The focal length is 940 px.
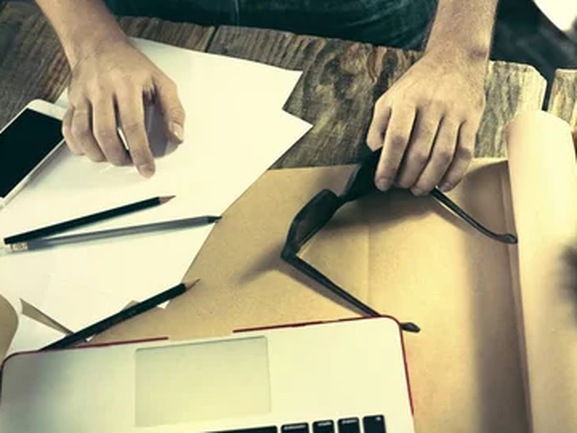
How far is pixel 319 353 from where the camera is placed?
0.84m

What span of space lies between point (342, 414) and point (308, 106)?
0.43 m

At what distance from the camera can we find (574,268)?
33.2 inches

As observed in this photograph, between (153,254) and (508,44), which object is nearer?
(153,254)

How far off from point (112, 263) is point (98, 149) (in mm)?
159

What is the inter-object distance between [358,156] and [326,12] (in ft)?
1.17

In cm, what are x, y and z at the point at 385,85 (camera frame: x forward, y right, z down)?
(112, 12, -16)

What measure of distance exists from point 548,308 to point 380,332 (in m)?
0.15

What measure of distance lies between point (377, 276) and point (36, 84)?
0.52 metres

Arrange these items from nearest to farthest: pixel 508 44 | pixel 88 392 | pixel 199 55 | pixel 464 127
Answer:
pixel 88 392 < pixel 464 127 < pixel 199 55 < pixel 508 44

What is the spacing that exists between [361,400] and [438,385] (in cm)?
8

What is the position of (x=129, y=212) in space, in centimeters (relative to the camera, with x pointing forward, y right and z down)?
(103, -17, 0)

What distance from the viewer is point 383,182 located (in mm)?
988

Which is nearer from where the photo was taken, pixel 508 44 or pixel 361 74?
pixel 361 74

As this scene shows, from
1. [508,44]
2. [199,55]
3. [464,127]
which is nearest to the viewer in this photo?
[464,127]

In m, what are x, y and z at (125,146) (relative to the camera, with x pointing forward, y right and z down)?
(1.08, -0.18, -0.08)

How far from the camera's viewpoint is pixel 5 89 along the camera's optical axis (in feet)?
3.89

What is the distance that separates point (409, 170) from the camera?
0.99 metres

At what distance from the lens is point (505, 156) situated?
102cm

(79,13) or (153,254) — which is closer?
(153,254)

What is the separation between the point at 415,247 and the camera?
955 millimetres

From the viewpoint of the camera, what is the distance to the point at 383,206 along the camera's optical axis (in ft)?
3.28

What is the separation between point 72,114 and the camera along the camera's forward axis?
1.09m
